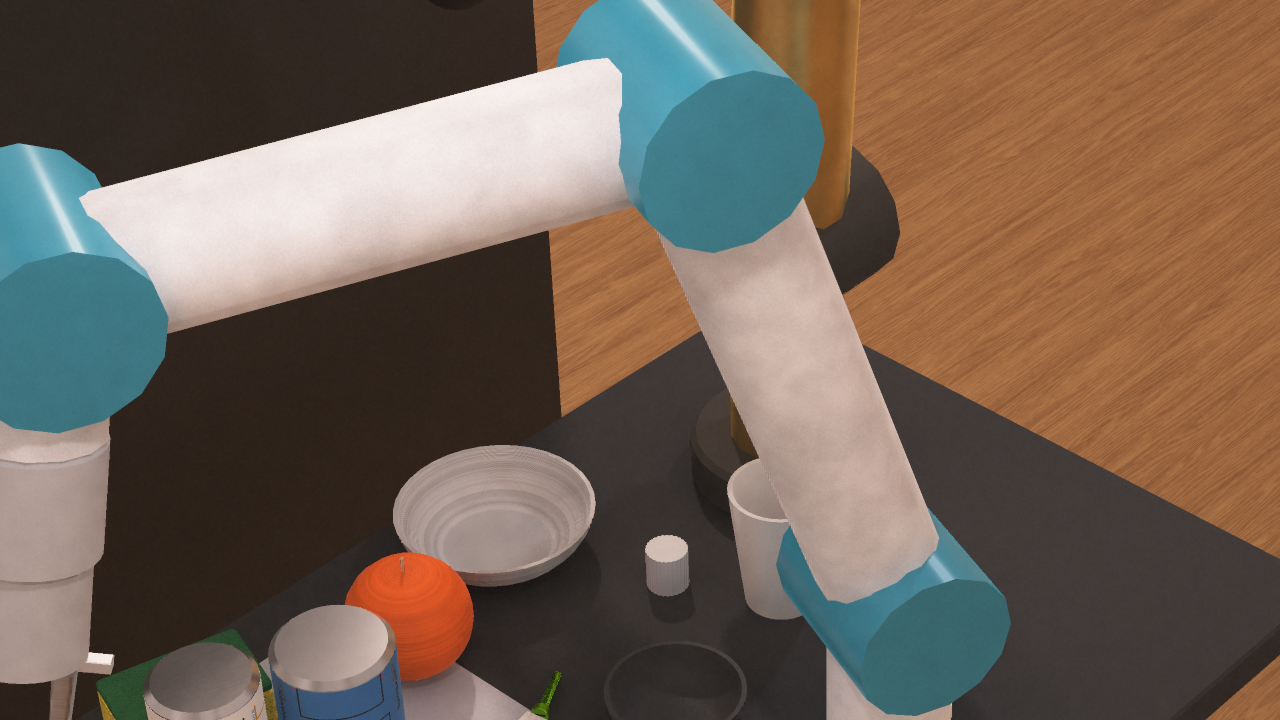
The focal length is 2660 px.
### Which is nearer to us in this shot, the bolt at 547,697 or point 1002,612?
point 1002,612

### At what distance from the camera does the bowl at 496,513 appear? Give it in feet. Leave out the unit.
5.9

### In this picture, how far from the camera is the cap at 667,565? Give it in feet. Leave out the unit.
5.6

